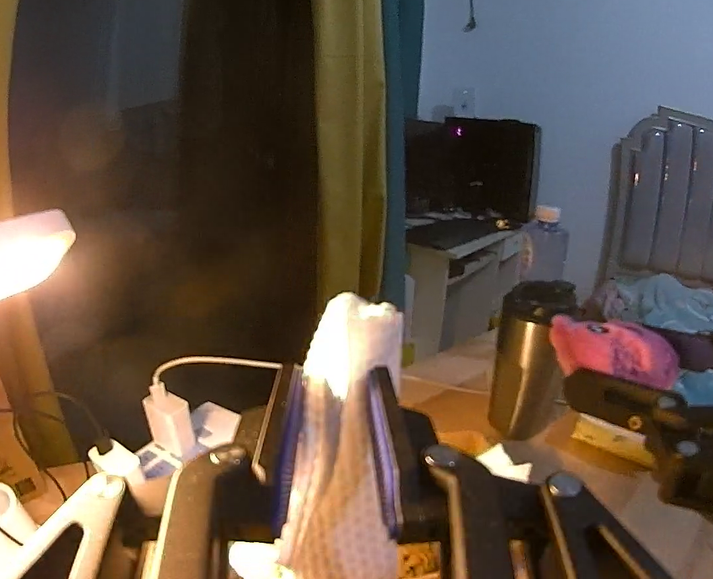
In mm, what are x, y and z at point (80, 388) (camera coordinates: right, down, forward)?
(-463, 174, 552)

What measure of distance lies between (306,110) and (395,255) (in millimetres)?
450

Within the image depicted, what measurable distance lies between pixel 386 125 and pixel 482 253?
769 mm

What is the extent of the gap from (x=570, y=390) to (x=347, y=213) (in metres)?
0.785

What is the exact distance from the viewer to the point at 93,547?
0.147ft

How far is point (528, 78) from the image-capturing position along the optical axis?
66.89 inches

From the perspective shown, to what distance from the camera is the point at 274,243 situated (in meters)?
0.996

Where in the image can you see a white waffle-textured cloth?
(344, 486)

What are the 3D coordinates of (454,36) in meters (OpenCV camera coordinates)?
(0.535, -1.319, 1.776)

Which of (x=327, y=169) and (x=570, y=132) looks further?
(x=570, y=132)

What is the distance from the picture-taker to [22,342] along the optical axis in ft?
1.032

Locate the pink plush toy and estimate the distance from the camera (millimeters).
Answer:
(615, 351), 143 millimeters

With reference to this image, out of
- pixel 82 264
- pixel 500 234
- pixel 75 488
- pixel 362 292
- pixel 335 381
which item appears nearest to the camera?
pixel 335 381

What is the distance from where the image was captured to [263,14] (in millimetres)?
855

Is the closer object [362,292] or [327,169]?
[327,169]

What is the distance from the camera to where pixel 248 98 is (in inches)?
34.71

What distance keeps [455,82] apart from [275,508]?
7.106ft

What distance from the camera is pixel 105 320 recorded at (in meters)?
0.612

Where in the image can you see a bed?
[710, 308]

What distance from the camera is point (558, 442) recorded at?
0.400 metres
